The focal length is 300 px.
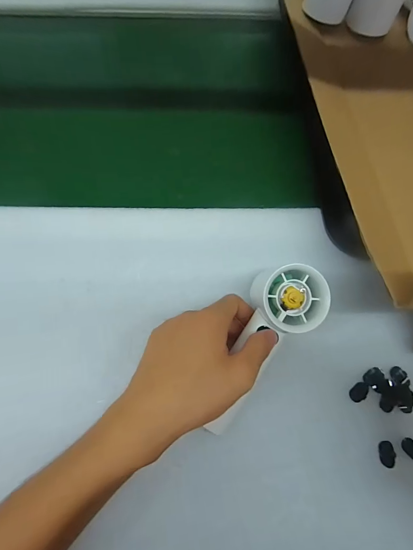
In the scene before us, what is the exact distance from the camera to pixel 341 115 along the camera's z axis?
339mm

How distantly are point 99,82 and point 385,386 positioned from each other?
657 millimetres

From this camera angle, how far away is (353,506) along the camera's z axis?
0.856 ft

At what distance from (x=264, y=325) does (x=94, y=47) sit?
1.928 feet

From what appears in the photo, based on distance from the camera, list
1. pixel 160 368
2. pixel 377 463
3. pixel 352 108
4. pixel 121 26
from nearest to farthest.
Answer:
1. pixel 160 368
2. pixel 377 463
3. pixel 352 108
4. pixel 121 26

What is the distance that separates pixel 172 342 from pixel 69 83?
574mm

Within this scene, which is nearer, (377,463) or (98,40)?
(377,463)

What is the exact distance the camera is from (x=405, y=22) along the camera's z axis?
365mm

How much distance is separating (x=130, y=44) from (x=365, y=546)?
73.9 centimetres

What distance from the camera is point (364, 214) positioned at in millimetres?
302

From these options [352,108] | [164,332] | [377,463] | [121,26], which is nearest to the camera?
[164,332]

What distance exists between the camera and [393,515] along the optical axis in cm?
25.9

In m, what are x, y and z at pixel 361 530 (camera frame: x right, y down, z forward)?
(0.128, 0.209, 0.257)

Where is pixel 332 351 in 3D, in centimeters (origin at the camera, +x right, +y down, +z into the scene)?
(12.1, 7.3, 29.2)

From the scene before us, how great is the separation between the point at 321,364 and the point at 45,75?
65.8 cm

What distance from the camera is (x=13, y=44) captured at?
50.3cm

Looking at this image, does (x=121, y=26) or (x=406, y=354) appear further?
(x=121, y=26)

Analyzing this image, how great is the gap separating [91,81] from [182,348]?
1.884ft

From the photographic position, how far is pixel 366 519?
25.9cm

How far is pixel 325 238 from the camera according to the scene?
1.061ft

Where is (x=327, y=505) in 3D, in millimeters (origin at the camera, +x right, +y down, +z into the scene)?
(101, 191, 259)

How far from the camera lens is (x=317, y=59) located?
1.150 feet

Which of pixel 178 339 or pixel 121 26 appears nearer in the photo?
pixel 178 339
